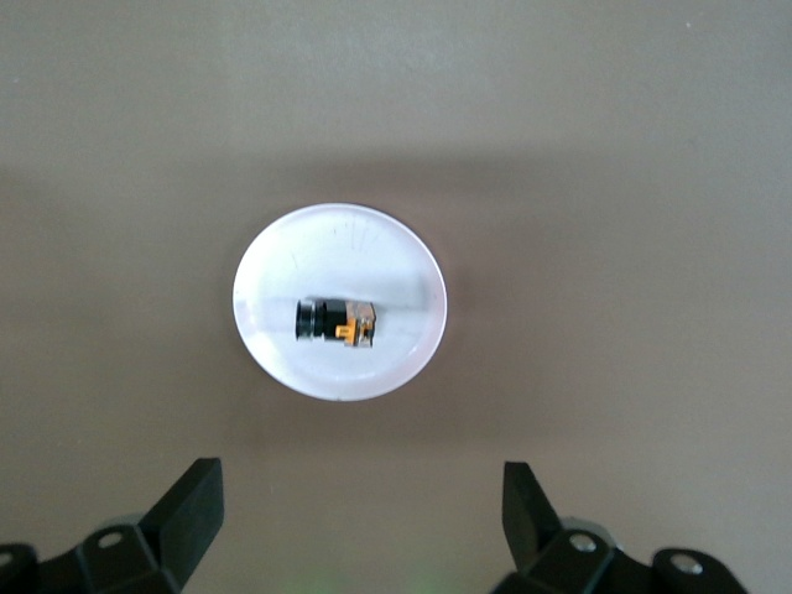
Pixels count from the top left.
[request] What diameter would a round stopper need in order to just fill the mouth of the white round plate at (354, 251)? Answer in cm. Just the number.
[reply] 17.5
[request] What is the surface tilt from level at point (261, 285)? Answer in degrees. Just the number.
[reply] 16
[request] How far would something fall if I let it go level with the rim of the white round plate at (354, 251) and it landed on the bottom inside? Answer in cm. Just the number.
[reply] 1.4
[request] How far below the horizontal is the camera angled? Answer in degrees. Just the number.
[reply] 68
